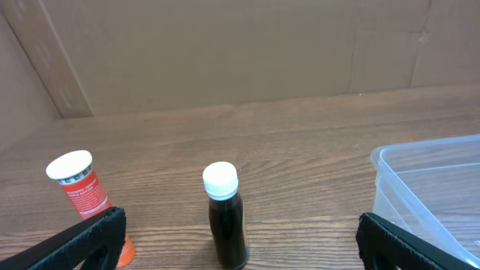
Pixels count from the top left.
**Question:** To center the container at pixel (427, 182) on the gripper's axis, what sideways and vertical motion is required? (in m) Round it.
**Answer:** It's 0.20 meters right and 0.09 meters down.

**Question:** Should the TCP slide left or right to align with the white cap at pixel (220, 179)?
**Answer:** Should be left.

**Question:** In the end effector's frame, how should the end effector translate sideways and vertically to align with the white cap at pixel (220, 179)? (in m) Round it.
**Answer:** It's 0.02 meters left and 0.05 meters down.

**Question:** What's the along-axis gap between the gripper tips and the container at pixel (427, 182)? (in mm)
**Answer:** 144 millimeters in the pointing direction.

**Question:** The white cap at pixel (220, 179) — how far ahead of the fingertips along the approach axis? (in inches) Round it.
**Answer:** Around 4 inches forward.

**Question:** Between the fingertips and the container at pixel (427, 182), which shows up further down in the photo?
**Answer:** In the photo, the fingertips appear further down.

